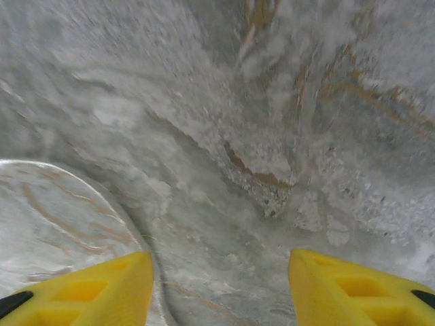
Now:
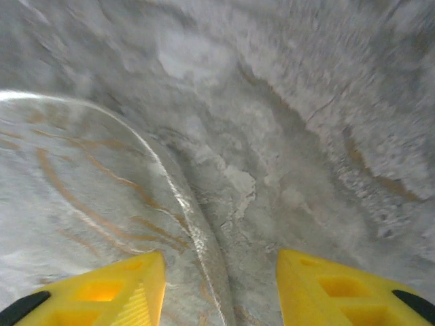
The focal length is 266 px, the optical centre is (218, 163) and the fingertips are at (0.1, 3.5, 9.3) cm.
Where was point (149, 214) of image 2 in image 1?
[101, 219]
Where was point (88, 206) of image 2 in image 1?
[58, 219]
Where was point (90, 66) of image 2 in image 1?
[52, 125]
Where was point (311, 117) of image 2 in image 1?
[200, 138]
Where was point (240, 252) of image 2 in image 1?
[168, 240]
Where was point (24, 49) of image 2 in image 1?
[9, 119]
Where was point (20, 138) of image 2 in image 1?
[10, 177]
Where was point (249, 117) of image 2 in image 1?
[158, 143]
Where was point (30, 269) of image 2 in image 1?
[21, 270]
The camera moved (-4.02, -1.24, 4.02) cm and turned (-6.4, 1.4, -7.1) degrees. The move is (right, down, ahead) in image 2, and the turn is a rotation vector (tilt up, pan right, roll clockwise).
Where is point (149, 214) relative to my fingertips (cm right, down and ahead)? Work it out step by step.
Same point in image 1: (101, 219)
Lens distortion: small
Corrected for the turn = (101, 219) rotated by (6.4, -1.4, 7.1) degrees = (91, 174)
Shift in x = 91 - 149 = -58 px
Pixels from centre = 91 - 218 = -127 px
Depth = (focal length × move right - pixels from centre × move ahead) / shift = (266 × (-4.02) - (-127) × 4.02) / (-58) = (-1069.32 - (-510.54)) / (-58) = -558.78 / (-58) = 9.6 cm
Right of the camera = (x - centre x) × depth / focal length = (149 - 218) × 9.6 / 266 = -2.5 cm
Down from the camera = (y - centre y) × depth / focal length = (214 - 163) × 9.6 / 266 = 1.8 cm
From the fingertips = (right, down, depth) - fingertips = (-2.5, 1.8, 9.6) - (0.1, 3.5, 9.3) = (-2.6, -1.7, 0.3) cm
If I closed now, would that point be between the fingertips? maybe
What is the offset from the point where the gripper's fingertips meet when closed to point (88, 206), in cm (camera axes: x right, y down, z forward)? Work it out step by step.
Same point in image 1: (58, 219)
Lens distortion: small
Corrected for the turn = (58, 219) rotated by (6.4, -1.4, 7.1) degrees = (47, 169)
Shift in x = 47 - 88 = -41 px
Pixels from centre = 47 - 218 = -171 px
Depth = (focal length × move right - pixels from centre × move ahead) / shift = (266 × (-4.02) - (-171) × 4.02) / (-41) = (-1069.32 - (-687.42)) / (-41) = -381.9 / (-41) = 9.3 cm
Right of the camera = (x - centre x) × depth / focal length = (88 - 218) × 9.3 / 266 = -4.5 cm
Down from the camera = (y - centre y) × depth / focal length = (206 - 163) × 9.3 / 266 = 1.5 cm
From the fingertips = (right, down, depth) - fingertips = (-4.5, 1.5, 9.3) - (0.1, 3.5, 9.3) = (-4.6, -2.0, 0.0) cm
If I closed now, would that point be between the fingertips? no
